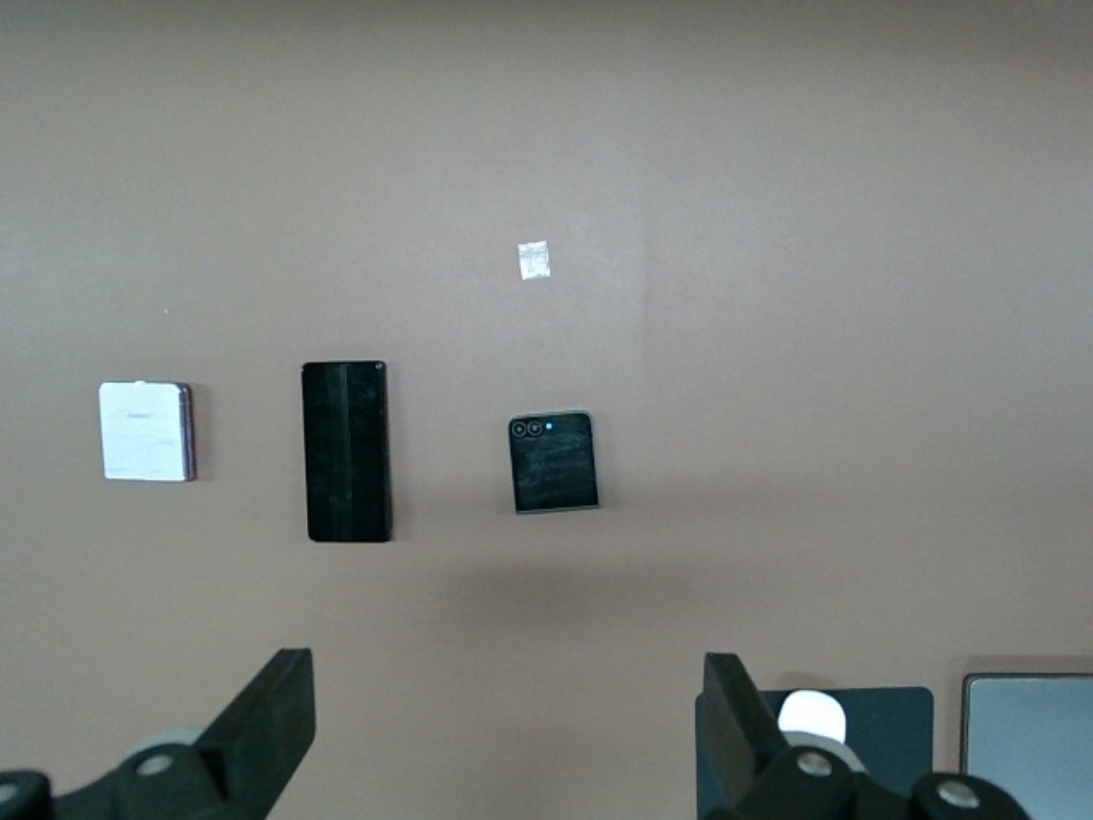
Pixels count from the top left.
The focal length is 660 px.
Q: To carry the long slim black phone @ 347,462 over to the small black phone @ 552,453, should the arm head toward the right side of the frame?
A: yes
Q: In image terms, which way, left or right, should the gripper shift to go from the small black phone @ 552,453 over to the long slim black phone @ 347,462?
A: left
